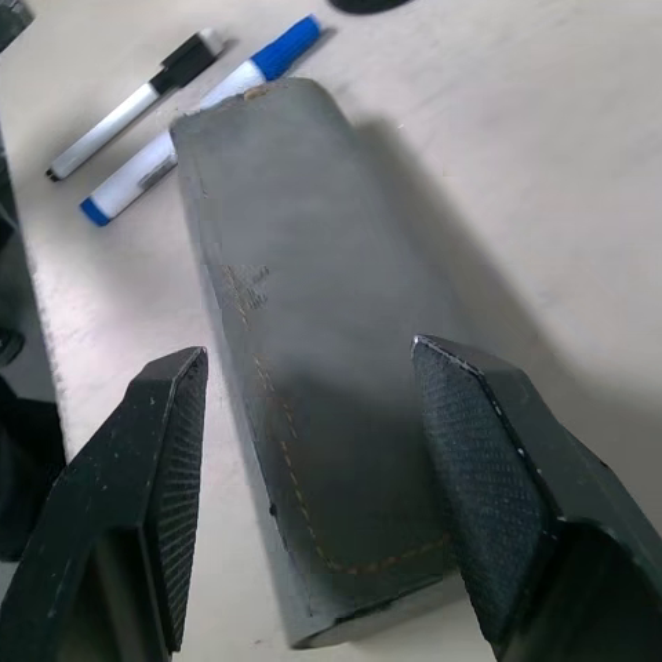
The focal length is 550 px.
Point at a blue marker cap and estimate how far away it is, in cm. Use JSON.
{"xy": [273, 58], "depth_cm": 22.2}
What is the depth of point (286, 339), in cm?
12.1
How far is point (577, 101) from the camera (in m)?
0.154
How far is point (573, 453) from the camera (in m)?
0.065
